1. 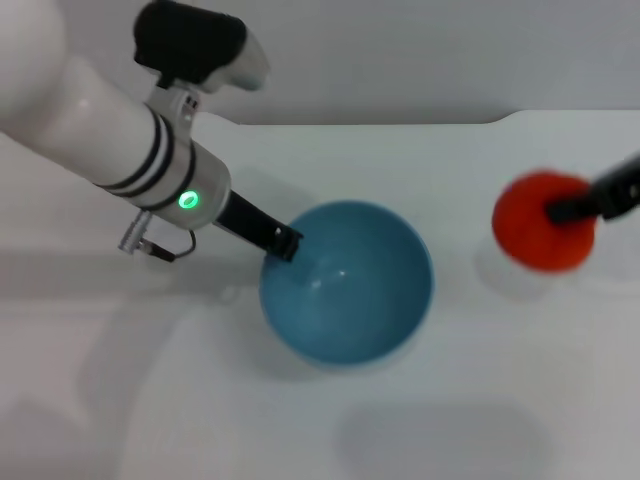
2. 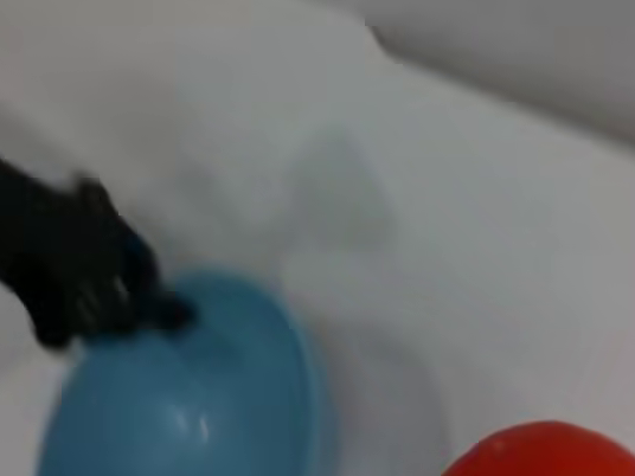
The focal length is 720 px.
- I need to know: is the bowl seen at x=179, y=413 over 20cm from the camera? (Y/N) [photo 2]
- Y.
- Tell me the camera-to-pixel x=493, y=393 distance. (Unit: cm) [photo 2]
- 36.1cm or so.
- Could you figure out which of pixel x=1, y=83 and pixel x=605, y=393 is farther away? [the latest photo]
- Pixel x=1, y=83.
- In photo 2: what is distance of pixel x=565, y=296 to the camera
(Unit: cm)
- 37.7cm or so.
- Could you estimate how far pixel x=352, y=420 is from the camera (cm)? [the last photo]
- Its depth is about 37.3cm.
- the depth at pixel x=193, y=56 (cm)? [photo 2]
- 54.6cm from the camera.
